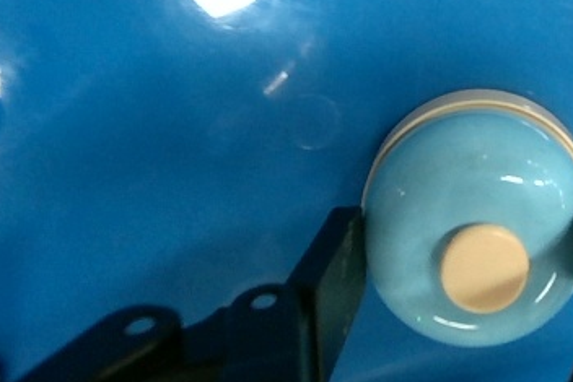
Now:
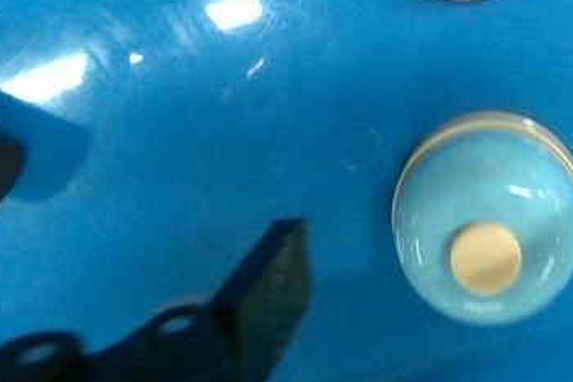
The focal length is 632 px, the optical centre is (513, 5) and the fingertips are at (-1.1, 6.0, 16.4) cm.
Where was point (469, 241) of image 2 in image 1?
[465, 247]
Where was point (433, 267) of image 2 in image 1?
[417, 278]
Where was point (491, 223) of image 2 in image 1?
[492, 226]
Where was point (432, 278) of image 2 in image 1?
[413, 292]
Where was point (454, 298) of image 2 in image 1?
[442, 315]
